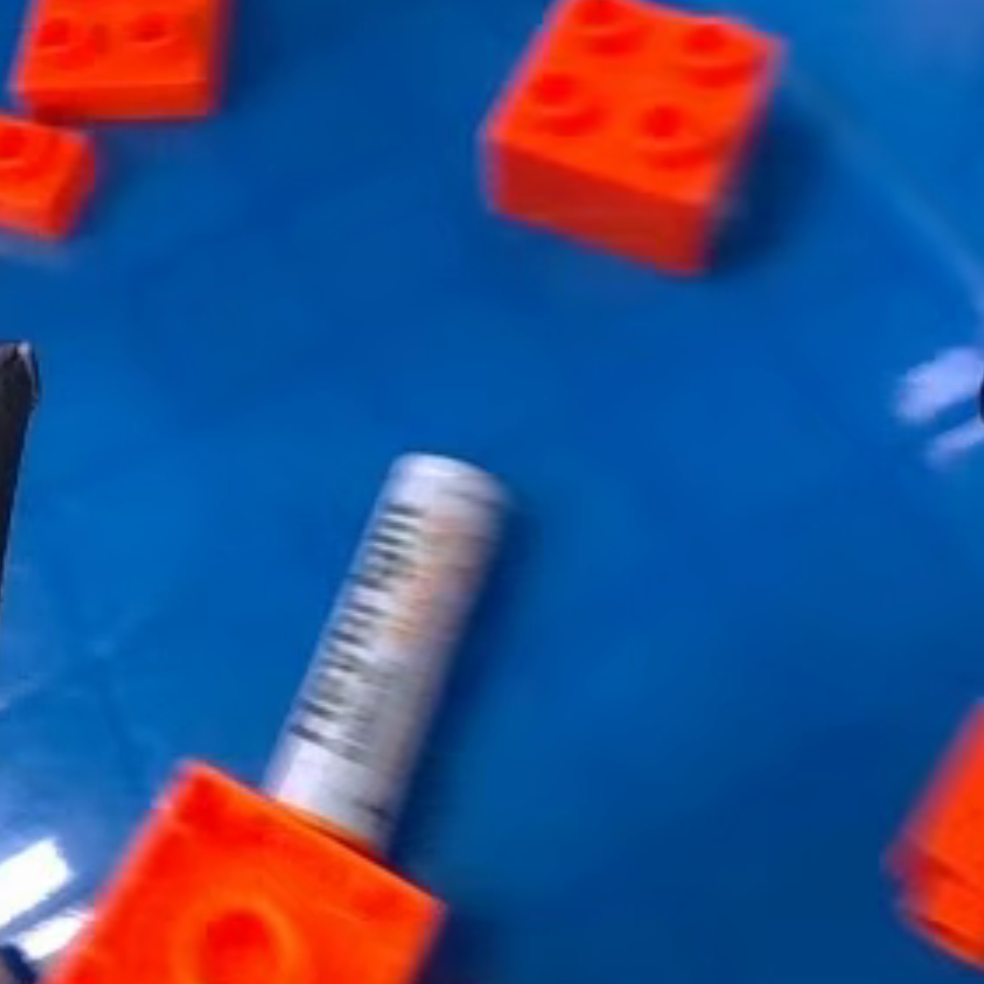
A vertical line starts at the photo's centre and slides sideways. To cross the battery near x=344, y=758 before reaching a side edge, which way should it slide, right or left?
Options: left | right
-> left
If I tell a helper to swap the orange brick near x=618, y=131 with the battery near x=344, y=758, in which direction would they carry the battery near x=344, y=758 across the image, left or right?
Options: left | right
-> right
